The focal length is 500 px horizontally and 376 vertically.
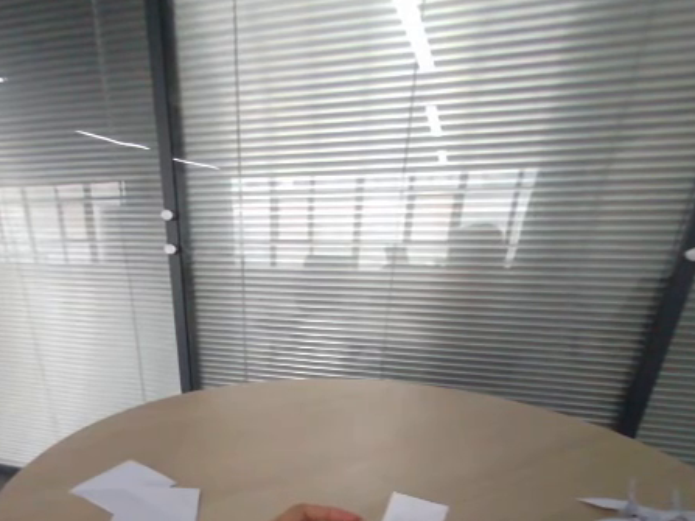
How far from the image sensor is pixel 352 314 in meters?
2.849

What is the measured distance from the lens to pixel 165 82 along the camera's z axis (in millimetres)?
1290

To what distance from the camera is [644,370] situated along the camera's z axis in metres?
1.118

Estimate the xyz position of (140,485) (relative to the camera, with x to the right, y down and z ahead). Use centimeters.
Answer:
(-22.9, 32.4, 46.7)

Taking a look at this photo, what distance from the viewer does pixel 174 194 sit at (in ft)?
4.228

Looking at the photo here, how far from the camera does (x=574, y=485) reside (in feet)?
1.783

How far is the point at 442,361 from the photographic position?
2093 millimetres

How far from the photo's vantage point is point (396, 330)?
2.465 m

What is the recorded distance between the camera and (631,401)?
1.101 metres

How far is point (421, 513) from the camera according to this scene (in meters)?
0.312

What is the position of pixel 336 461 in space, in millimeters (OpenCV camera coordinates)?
(-8, 340, 586)

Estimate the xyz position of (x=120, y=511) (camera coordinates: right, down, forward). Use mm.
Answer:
(-231, 332, 416)
